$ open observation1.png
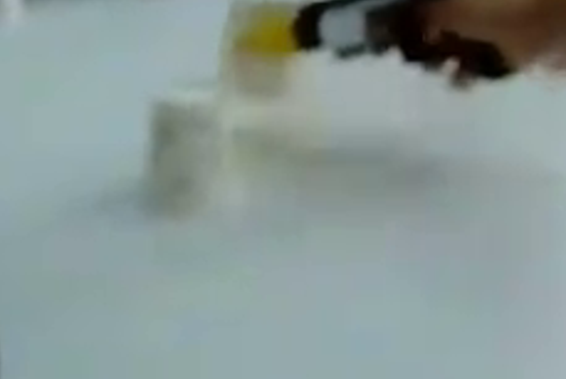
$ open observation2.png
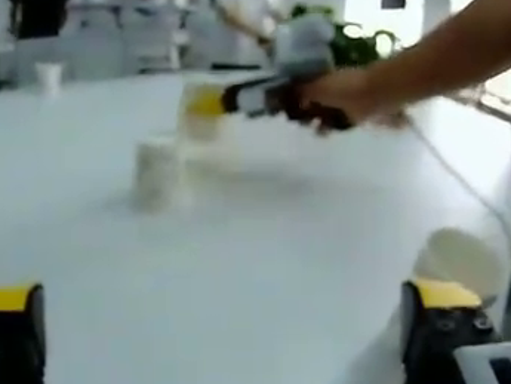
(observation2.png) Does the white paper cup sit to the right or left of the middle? left
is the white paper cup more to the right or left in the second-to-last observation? left
